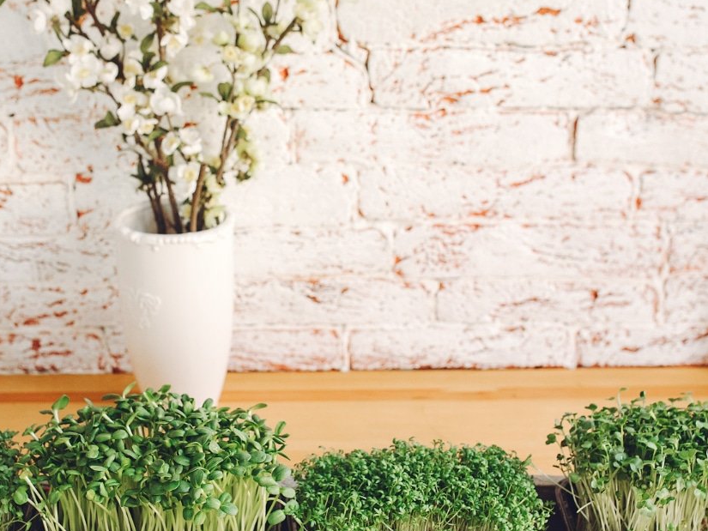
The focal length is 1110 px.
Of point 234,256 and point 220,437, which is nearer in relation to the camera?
point 220,437

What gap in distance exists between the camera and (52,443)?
1083mm

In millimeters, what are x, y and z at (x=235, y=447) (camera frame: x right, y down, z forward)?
(-113, 174, 1054)

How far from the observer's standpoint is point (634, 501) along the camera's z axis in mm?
1098

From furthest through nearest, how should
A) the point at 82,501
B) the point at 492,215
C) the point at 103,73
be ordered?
the point at 492,215 → the point at 103,73 → the point at 82,501

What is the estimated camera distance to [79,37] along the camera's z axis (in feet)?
4.90

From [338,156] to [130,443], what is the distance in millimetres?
682

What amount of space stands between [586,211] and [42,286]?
0.83 m

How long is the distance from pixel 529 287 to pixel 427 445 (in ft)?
1.09

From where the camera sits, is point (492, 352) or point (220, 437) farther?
point (492, 352)

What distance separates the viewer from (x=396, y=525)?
1086 mm

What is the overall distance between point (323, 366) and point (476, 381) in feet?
0.78

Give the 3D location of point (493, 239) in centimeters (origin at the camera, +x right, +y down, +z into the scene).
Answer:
(21, -4, 167)

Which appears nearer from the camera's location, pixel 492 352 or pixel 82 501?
pixel 82 501

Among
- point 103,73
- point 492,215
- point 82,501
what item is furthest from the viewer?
point 492,215

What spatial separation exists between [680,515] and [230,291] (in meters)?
0.67

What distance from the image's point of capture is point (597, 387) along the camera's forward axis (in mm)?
1688

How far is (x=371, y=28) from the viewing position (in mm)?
1565

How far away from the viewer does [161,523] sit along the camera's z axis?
106cm

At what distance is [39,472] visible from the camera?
3.50ft

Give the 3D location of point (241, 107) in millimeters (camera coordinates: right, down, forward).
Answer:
(-142, -199, 1397)

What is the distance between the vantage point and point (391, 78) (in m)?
1.59

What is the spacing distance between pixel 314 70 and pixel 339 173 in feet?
0.50
